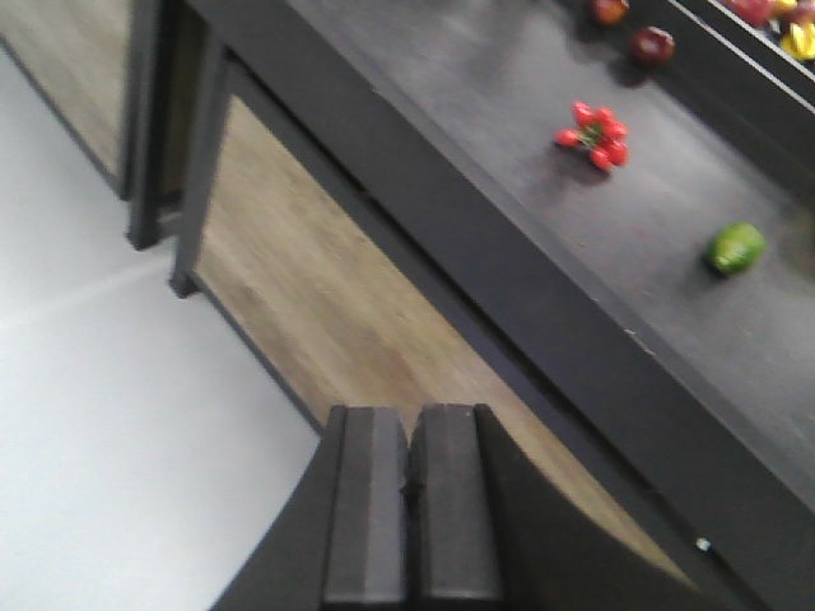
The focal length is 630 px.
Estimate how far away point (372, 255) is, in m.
0.784
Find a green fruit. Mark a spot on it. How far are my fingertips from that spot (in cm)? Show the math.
Where the fingertips would meet: at (407, 439), depth: about 12.0 cm
Green fruit: at (736, 247), depth: about 70.8 cm
Ahead = object depth - fingertip depth = 70.8 - 12.0 = 58.8 cm
Right of the fingertips: about 36.8 cm
Down from the fingertips: about -6.9 cm
Distance = sqrt(ahead^2 + right^2 + down^2) = sqrt(58.8^2 + 36.8^2 + (-6.9)^2) = 69.7 cm
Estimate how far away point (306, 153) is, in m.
0.790
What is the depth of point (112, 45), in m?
1.037
